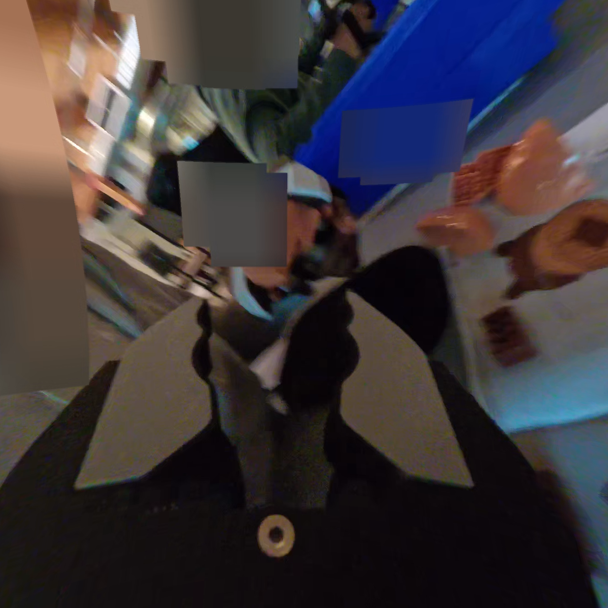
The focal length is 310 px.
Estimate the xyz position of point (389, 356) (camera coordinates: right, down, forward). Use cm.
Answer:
(2.5, 1.6, 9.3)

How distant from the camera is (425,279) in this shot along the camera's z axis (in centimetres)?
24.7

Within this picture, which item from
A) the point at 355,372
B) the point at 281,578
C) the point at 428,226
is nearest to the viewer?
the point at 281,578

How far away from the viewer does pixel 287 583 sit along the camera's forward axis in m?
0.042

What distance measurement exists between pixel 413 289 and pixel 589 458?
144 mm

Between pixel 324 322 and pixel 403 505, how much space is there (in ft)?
0.845

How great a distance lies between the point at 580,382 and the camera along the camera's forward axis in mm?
140

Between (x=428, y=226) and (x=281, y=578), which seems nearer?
(x=281, y=578)

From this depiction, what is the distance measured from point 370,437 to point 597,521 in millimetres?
112

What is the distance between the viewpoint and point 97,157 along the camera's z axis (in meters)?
4.265

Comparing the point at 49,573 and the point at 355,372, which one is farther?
the point at 355,372

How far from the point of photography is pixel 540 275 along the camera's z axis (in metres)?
0.187

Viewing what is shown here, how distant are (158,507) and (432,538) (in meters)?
0.052

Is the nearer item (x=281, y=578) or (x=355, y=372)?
(x=281, y=578)

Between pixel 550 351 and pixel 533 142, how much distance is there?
5.11 inches

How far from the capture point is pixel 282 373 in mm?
325

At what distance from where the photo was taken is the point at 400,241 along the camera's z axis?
0.326 meters

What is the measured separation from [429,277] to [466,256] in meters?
0.029

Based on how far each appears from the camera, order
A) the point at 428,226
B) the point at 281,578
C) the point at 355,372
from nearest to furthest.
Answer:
the point at 281,578
the point at 355,372
the point at 428,226

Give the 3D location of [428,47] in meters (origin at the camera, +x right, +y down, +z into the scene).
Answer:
(0.107, -0.221, 0.295)

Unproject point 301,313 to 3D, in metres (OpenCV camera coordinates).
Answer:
(-0.004, 0.014, 0.362)

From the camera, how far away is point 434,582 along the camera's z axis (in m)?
0.044

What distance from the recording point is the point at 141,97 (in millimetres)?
4271
